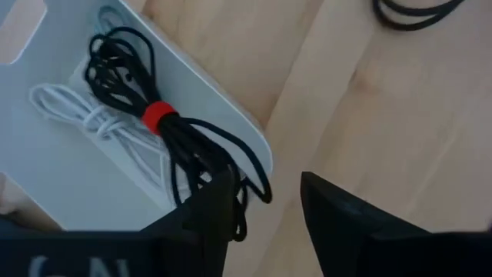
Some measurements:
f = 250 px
By how much should the gripper move forward to bring its tips level with the shallow white plastic tray near (67,173) in centimetres?
=> 8.0 centimetres
Tell me the sideways offset of the shallow white plastic tray near (67,173) relative to the end effector. Give it in centimetres.
=> 15.5 centimetres left
